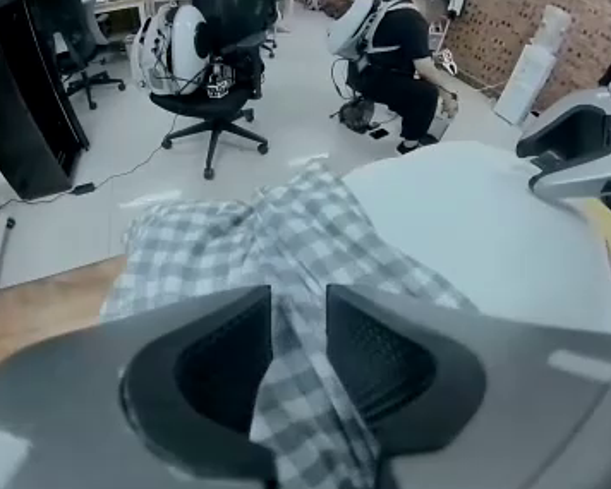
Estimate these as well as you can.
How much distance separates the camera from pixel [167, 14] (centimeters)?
~73.4 cm.
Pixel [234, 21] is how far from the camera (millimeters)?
~954 mm.
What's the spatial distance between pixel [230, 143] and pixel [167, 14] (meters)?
~0.817 m.
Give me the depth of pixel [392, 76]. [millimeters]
~1207 mm.
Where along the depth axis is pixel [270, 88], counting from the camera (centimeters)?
~184.1 cm.
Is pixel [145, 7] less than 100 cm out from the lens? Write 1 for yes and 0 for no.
0
